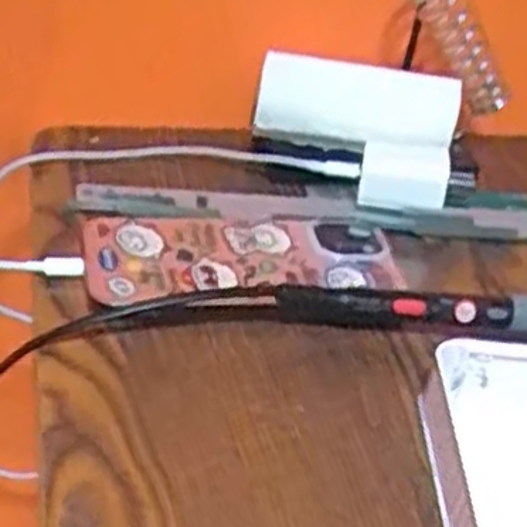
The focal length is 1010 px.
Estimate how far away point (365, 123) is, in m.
0.48
